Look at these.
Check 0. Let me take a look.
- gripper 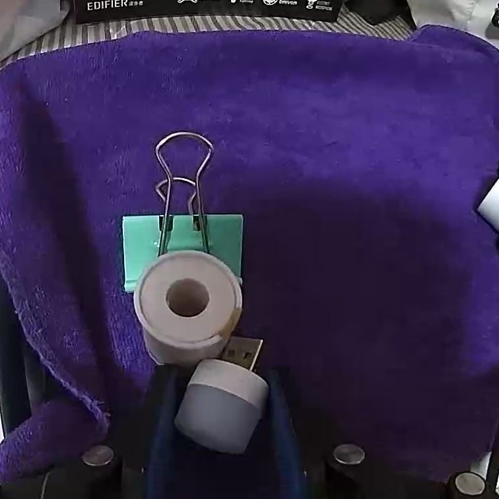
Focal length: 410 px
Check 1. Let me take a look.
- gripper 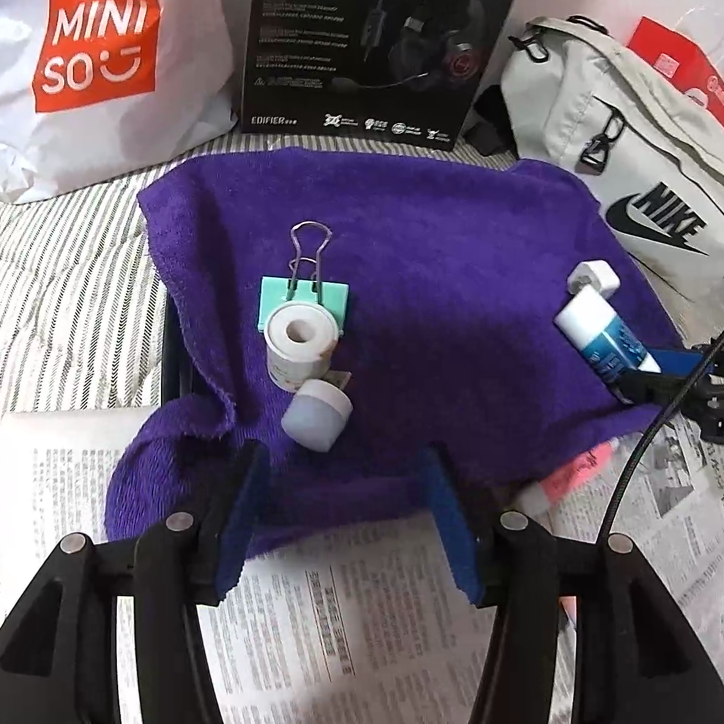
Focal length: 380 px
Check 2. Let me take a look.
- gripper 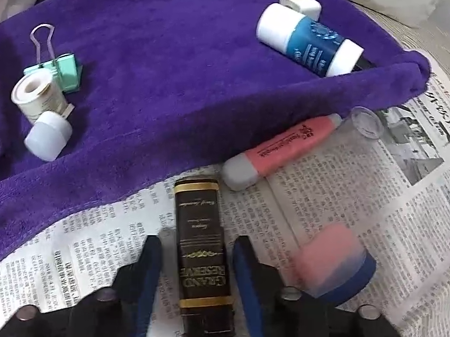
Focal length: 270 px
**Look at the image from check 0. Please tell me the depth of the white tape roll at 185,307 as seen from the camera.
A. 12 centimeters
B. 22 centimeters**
A

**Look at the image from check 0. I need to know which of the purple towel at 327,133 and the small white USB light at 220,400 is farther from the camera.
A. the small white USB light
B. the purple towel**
B

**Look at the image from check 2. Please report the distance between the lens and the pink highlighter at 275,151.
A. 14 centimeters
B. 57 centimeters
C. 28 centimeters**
A

